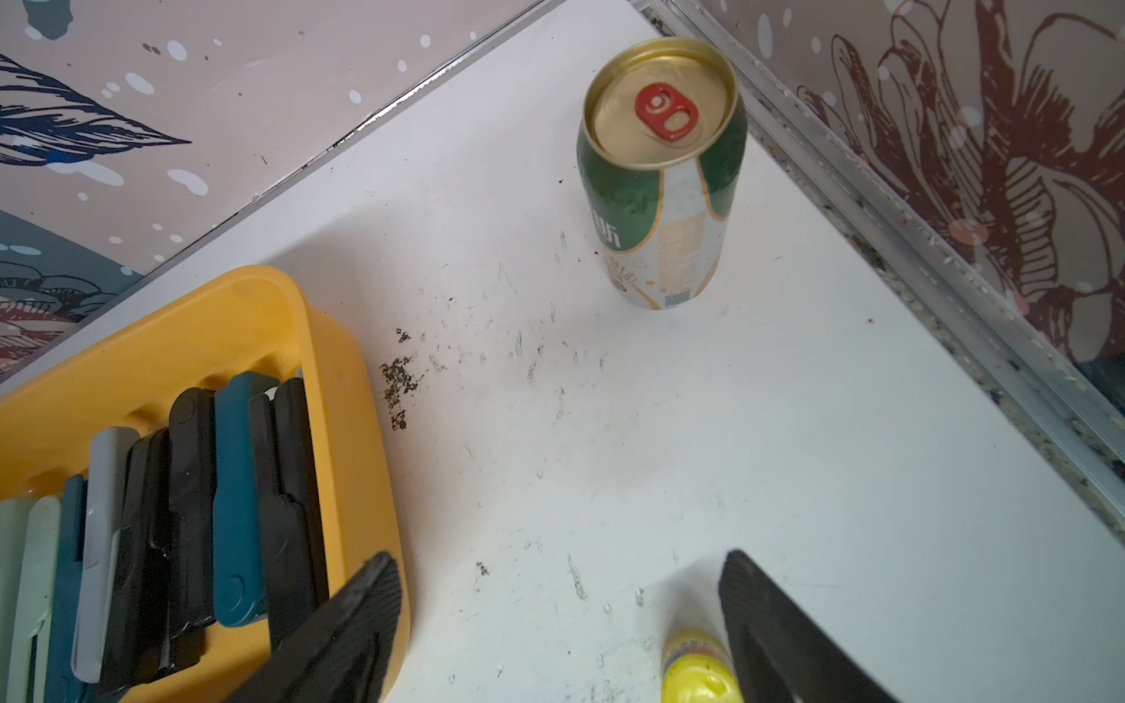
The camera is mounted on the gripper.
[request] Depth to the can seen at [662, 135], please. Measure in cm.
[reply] 13.8cm
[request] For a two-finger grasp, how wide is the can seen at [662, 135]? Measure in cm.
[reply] 6.0cm
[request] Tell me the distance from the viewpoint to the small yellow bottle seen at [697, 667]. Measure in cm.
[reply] 16.1cm
